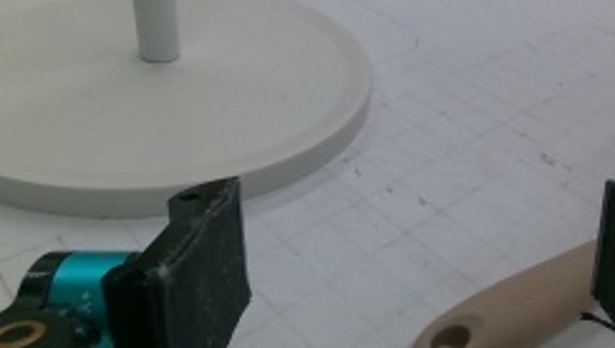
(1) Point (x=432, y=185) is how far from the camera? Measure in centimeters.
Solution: 22.4 cm
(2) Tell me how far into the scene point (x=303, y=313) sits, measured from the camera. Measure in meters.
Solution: 0.170 m
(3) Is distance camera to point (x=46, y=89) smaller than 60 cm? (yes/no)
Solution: yes
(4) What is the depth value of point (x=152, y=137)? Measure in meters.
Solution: 0.221 m
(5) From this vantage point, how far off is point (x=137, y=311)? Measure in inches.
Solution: 2.8 in
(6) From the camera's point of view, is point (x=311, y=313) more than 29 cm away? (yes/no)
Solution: no
